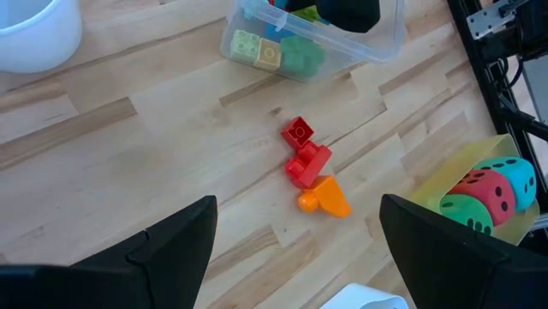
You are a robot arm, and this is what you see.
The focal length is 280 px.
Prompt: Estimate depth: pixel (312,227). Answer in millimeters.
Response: 406 millimeters

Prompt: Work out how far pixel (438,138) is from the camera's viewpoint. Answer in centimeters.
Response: 53.6 centimeters

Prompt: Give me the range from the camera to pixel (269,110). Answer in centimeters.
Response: 39.0 centimeters

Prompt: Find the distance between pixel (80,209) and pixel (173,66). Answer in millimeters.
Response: 191 millimeters

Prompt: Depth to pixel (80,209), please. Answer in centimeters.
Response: 29.1 centimeters

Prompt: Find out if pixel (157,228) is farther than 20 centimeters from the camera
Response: no

